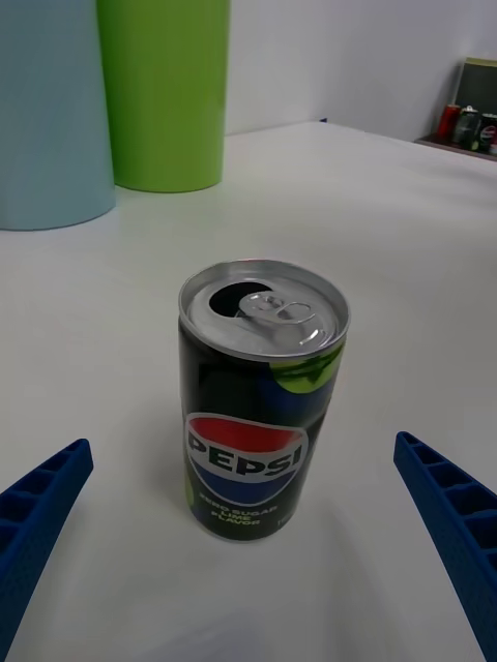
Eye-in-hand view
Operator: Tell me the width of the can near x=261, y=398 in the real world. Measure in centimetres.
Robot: 4.9 centimetres
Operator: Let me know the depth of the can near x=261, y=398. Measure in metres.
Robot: 0.116 metres
